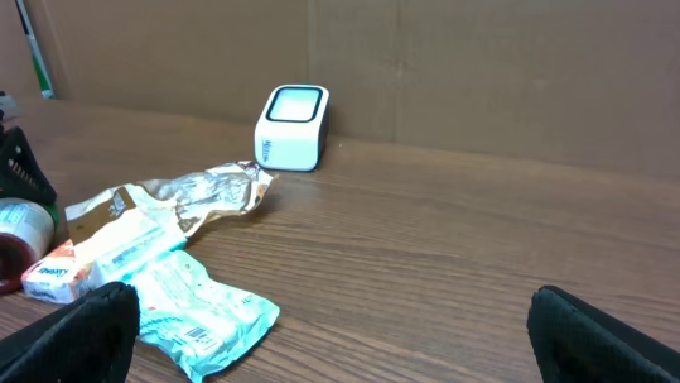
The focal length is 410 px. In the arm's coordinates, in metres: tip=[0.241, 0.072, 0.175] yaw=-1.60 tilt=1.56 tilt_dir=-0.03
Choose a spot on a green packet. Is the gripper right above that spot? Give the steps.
Green packet: at (206, 319)
Where the gripper would land: below the picture
Error right in the picture: about -0.097 m
Error up in the picture: about 0.145 m
Picture right, in the arm's axes = (cos(yaw), sin(yaw)) = (cos(-1.60), sin(-1.60)) = (-0.029, -1.000)
Picture up, in the arm's axes = (-sin(yaw), cos(yaw)) = (1.000, -0.029)
Move = error right * picture right + error up * picture up = -0.097 * (-0.029, -1.000) + 0.145 * (1.000, -0.029) = (0.148, 0.093) m
Goal = tip + move = (0.241, 0.072) + (0.148, 0.093) = (0.389, 0.165) m
Distance to move = sqrt(0.148^2 + 0.093^2) = 0.175 m
Lined up (within 0.02 m)? 0.175 >= 0.02, so no
